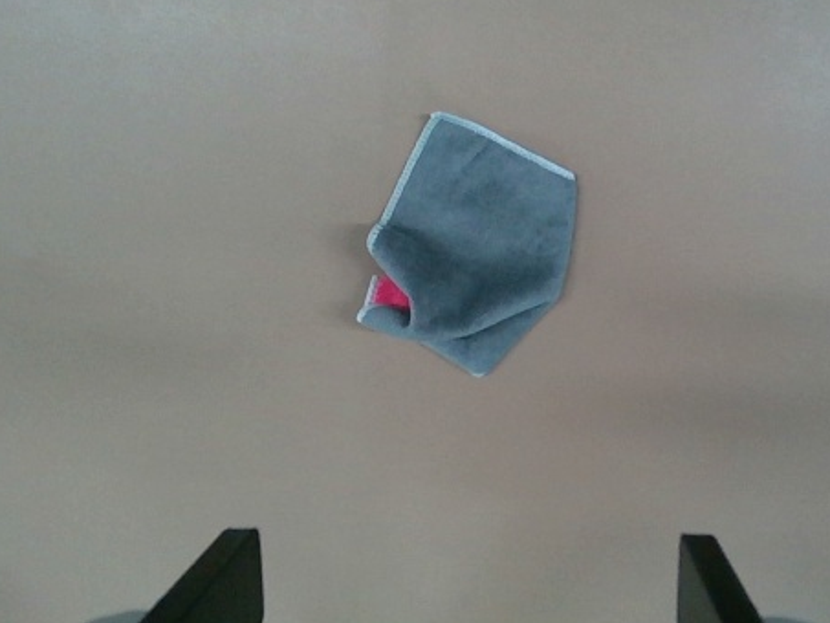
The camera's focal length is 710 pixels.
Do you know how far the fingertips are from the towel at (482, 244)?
Roughly 16.5 inches
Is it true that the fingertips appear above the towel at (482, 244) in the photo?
No
